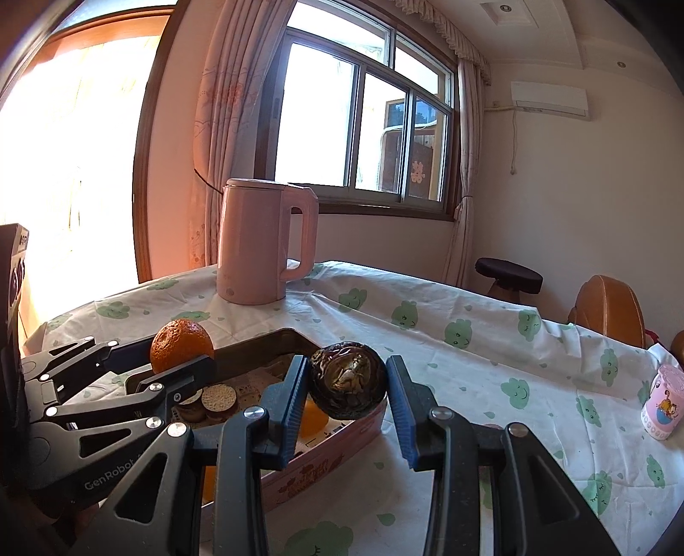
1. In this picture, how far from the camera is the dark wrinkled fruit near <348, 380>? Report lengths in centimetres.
10.5 centimetres
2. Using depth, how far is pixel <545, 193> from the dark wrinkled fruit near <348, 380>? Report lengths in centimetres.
256.5 centimetres
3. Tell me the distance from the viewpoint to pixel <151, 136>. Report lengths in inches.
26.5 inches
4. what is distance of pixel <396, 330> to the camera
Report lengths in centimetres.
39.6 centimetres
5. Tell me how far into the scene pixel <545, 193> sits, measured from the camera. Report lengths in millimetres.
1695 millimetres
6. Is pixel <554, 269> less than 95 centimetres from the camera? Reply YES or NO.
NO
